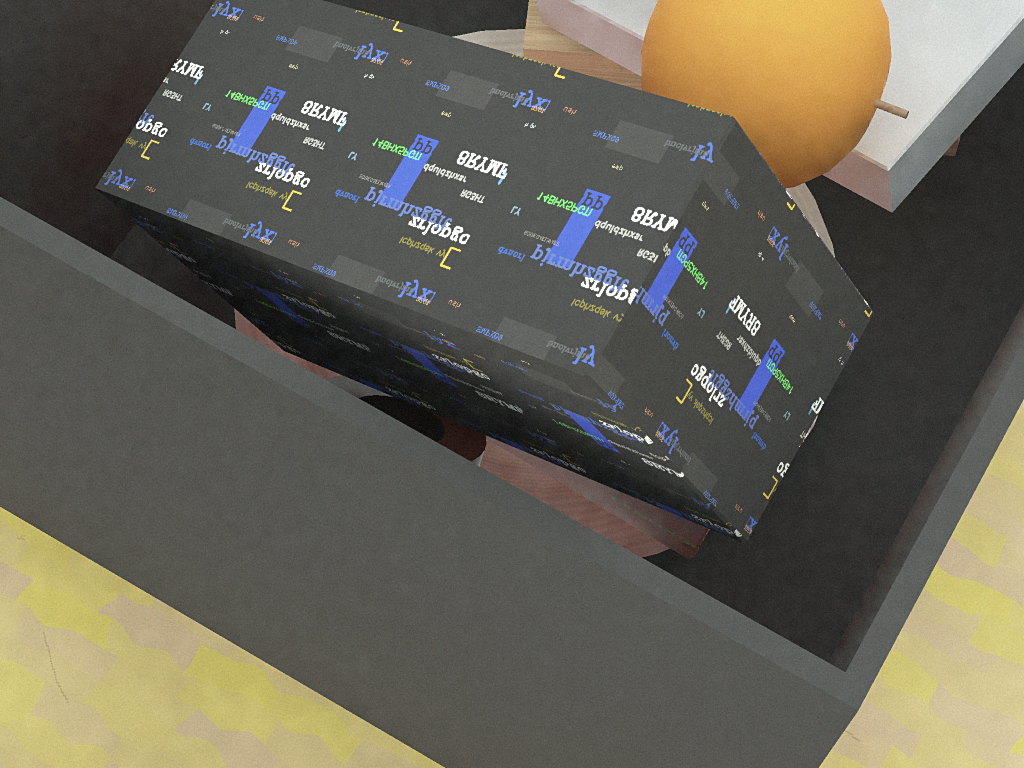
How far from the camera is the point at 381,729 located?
30.33 inches

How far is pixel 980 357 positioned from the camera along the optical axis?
33.31 inches

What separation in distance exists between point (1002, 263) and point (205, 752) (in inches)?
13.27

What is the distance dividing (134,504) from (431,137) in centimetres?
18.9

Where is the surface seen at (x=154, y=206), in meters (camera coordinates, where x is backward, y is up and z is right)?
(-0.620, 0.046, -0.094)

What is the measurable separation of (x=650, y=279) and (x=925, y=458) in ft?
1.035

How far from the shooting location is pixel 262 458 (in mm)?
627

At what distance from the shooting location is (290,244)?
23.24 inches

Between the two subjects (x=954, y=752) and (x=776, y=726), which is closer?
(x=776, y=726)

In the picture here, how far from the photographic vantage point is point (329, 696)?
2.530ft

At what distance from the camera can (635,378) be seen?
0.544 metres

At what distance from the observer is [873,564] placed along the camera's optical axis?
0.808 metres

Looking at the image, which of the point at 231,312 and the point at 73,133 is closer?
the point at 73,133

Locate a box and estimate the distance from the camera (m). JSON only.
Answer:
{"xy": [500, 246], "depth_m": 0.558}

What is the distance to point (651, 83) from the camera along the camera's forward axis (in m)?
0.692

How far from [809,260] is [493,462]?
24.2cm

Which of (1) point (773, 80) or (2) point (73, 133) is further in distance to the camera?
(2) point (73, 133)

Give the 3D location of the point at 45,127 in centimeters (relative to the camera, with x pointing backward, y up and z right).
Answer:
(-72.3, 7.8, -14.3)
